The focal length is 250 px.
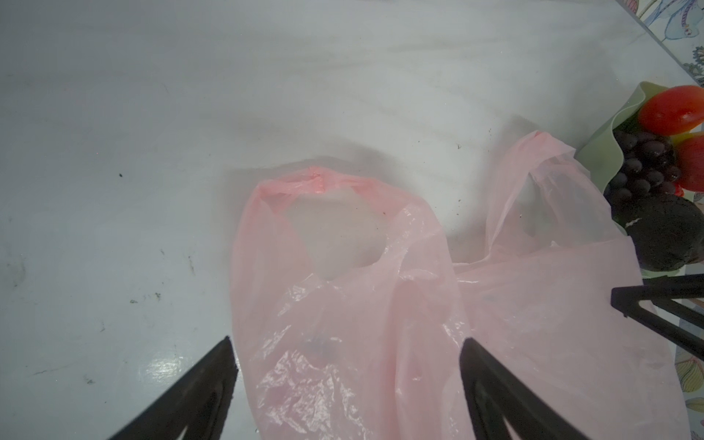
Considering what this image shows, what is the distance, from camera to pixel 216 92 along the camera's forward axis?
0.171 m

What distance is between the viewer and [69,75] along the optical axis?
0.143 m

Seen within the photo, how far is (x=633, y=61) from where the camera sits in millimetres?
386

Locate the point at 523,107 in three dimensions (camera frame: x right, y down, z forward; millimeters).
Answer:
(206, -116, 289)

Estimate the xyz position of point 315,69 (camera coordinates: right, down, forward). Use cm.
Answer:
(-2.6, -10.7, 19.6)

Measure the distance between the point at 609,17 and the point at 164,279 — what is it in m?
0.619

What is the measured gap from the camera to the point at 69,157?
14.4cm

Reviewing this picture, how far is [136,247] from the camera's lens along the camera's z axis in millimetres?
157

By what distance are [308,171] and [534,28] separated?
0.326m

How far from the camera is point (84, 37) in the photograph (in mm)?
145

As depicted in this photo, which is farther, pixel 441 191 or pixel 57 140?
pixel 441 191

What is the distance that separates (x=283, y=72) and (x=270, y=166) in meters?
0.068

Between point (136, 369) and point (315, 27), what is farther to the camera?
point (315, 27)

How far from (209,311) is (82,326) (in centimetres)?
6.7

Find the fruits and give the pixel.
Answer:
[647,163]

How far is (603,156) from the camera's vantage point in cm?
26.9

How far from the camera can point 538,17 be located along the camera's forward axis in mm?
297

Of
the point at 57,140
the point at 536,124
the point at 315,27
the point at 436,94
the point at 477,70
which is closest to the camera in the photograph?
the point at 57,140
